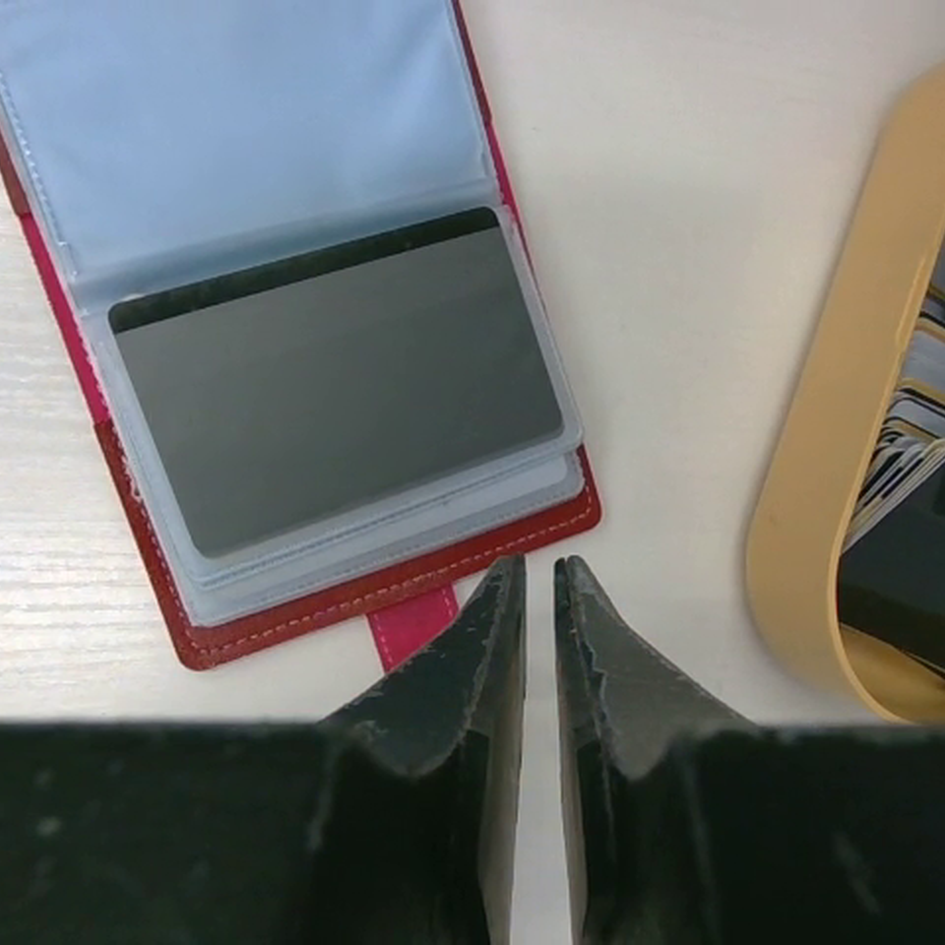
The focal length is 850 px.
Operator: Before I do anything, I need to know how wide the dark grey card near (339,375) is. [centimeters] Just the number.
Robot: 5.5
Operator: How long do you think the dark grey card near (339,375) is in centimeters? Just the number.
Robot: 8.5
Operator: Where along the depth axis is the red card holder near (205,644), counting from the camera in centimeters? Just the number.
Robot: 18.3
